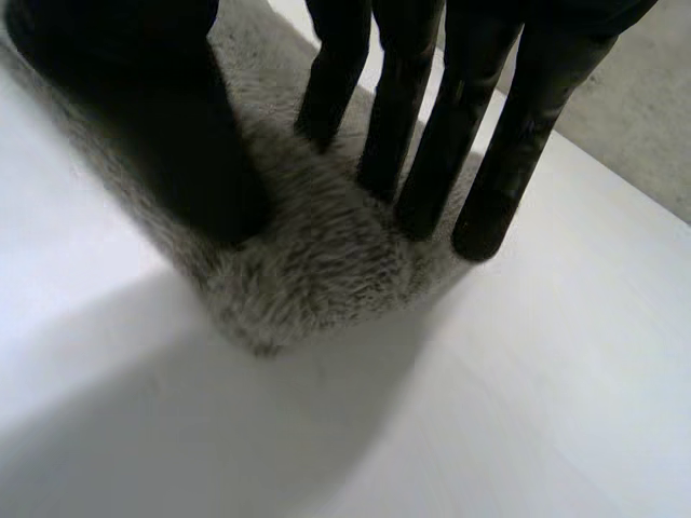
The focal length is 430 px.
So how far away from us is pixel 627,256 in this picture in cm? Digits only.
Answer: 44.3
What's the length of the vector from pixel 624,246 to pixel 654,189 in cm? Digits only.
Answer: 17.7
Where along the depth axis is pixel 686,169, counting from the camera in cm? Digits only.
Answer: 53.8
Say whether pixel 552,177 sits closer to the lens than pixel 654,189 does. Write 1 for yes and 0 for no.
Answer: 1
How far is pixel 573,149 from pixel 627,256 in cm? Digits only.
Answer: 18.4
